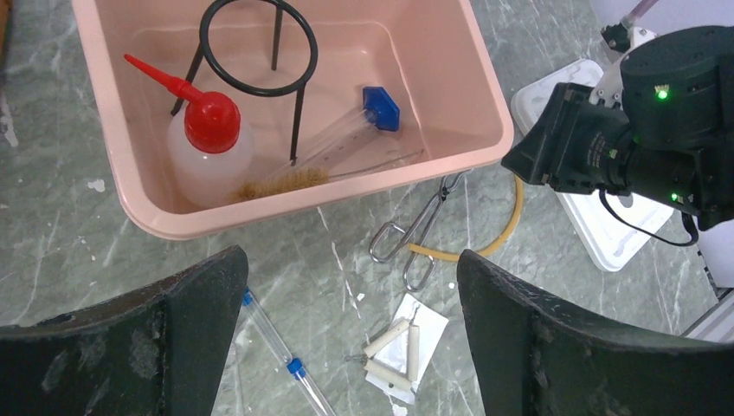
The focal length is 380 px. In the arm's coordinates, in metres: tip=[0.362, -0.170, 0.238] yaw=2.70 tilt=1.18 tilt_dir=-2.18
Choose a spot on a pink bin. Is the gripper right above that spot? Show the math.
Pink bin: pixel (403, 45)
Where the gripper would land: (270, 286)
Offset right in the picture ≈ 0.112 m
Offset up in the picture ≈ 0.253 m
Picture right, in the arm's axes = (cos(yaw), sin(yaw)) = (cos(2.70), sin(2.70)) = (-0.904, 0.427)
Picture up, in the arm's axes = (-sin(yaw), cos(yaw)) = (-0.427, -0.904)
Move = offset right * picture right + offset up * picture up = 0.112 * (-0.904, 0.427) + 0.253 * (-0.427, -0.904) = (-0.209, -0.181) m
Goal = tip + move = (0.362, -0.170) + (-0.209, -0.181) = (0.153, -0.351) m
Length of the move = sqrt((-0.209)^2 + (-0.181)^2) = 0.276 m
Lined up (within 0.02 m)? 0.276 >= 0.02, so no
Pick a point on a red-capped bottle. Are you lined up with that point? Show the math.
Red-capped bottle: pixel (209, 143)
Where the gripper would land: (270, 286)
Offset right in the picture ≈ -0.061 m
Offset up in the picture ≈ 0.078 m
Picture right, in the arm's axes = (cos(yaw), sin(yaw)) = (cos(2.70), sin(2.70)) = (-0.904, 0.427)
Picture up, in the arm's axes = (-sin(yaw), cos(yaw)) = (-0.427, -0.904)
Move = offset right * picture right + offset up * picture up = -0.061 * (-0.904, 0.427) + 0.078 * (-0.427, -0.904) = (0.022, -0.097) m
Goal = tip + move = (0.362, -0.170) + (0.022, -0.097) = (0.384, -0.267) m
Length of the move = sqrt(0.022^2 + (-0.097)^2) = 0.099 m
Lined up (within 0.02 m)? 0.099 >= 0.02, so no
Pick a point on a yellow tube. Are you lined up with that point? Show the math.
Yellow tube: pixel (444, 256)
Where the gripper would land: (270, 286)
Offset right in the picture ≈ 0.191 m
Offset up in the picture ≈ 0.039 m
Picture right, in the arm's axes = (cos(yaw), sin(yaw)) = (cos(2.70), sin(2.70)) = (-0.904, 0.427)
Picture up, in the arm's axes = (-sin(yaw), cos(yaw)) = (-0.427, -0.904)
Move = offset right * picture right + offset up * picture up = 0.191 * (-0.904, 0.427) + 0.039 * (-0.427, -0.904) = (-0.189, 0.046) m
Goal = tip + move = (0.362, -0.170) + (-0.189, 0.046) = (0.173, -0.124) m
Length of the move = sqrt((-0.189)^2 + 0.046^2) = 0.195 m
Lined up (within 0.02 m)? 0.195 >= 0.02, so no
